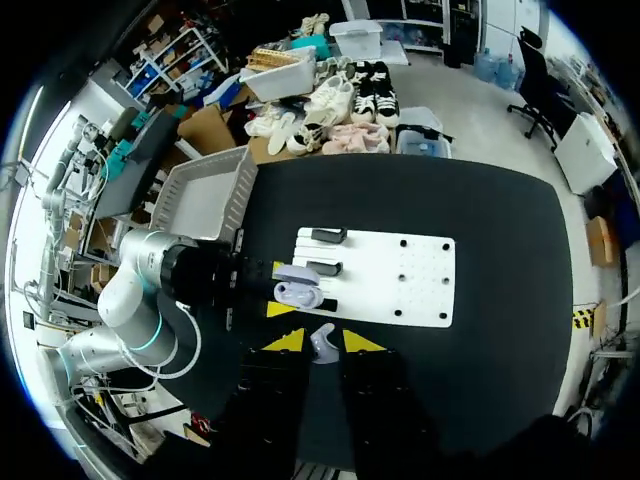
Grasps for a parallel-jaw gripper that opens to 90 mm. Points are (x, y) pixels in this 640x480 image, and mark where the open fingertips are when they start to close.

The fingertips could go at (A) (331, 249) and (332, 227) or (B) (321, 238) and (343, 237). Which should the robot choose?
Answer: A

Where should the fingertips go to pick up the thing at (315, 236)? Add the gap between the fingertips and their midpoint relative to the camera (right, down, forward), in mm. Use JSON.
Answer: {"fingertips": [[329, 249], [332, 227]], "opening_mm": 42, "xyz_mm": [12, -23, 384]}

